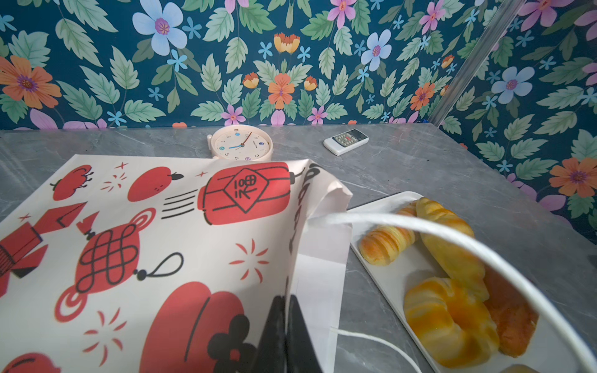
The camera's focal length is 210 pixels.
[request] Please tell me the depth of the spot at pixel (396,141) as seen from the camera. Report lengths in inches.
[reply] 23.8 inches
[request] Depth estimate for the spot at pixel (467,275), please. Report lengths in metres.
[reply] 0.275 metres
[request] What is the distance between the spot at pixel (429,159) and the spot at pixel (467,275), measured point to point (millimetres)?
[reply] 373 millimetres
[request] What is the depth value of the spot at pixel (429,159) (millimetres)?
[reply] 565 millimetres
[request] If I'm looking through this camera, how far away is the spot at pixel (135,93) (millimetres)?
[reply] 444 millimetres
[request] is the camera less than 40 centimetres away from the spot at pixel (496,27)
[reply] no
